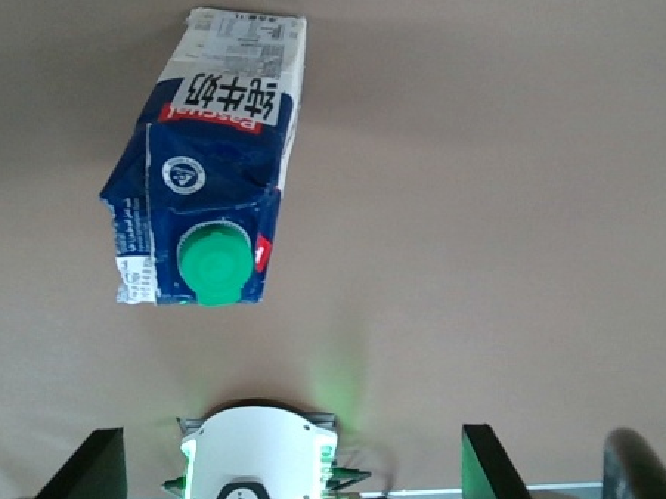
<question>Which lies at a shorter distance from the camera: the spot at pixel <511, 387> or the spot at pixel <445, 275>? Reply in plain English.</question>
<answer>The spot at pixel <445, 275>.</answer>
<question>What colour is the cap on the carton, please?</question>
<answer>Bright green</answer>
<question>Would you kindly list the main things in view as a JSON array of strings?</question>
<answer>["carton with a screw cap", "white rounded device at the bottom edge", "dark gripper fingers", "plain flat surface"]</answer>
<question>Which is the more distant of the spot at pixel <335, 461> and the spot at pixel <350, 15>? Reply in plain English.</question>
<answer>It would be the spot at pixel <335, 461>.</answer>
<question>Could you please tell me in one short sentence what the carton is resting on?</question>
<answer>The carton is resting on a plain beige-grey surface.</answer>
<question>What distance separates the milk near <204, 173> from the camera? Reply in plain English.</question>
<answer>I'd say 24.0 cm.</answer>
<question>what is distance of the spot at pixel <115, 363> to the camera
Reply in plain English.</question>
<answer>It's roughly 61.4 cm from the lens.</answer>
